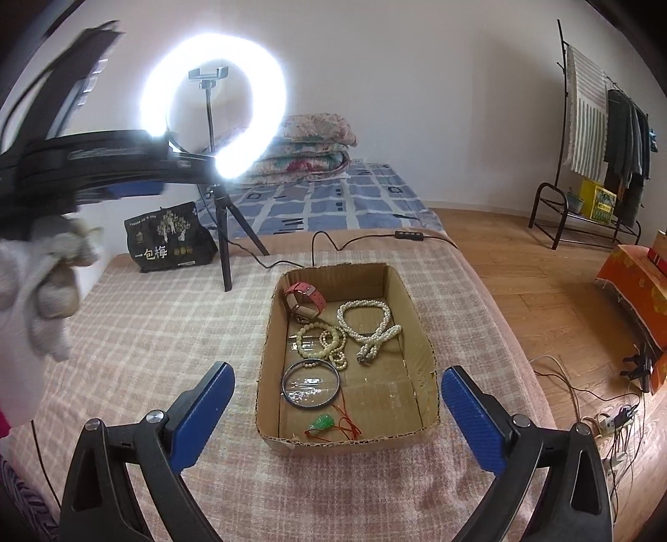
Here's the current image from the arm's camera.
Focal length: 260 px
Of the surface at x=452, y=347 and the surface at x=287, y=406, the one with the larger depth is the surface at x=452, y=347.
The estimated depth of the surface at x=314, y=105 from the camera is 125 centimeters.
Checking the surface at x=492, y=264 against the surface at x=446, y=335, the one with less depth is the surface at x=446, y=335.
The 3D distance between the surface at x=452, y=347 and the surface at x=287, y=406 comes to 23 centimeters.
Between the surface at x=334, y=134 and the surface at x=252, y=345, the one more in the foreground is the surface at x=252, y=345.
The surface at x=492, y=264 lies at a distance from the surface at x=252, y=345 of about 117 centimeters.
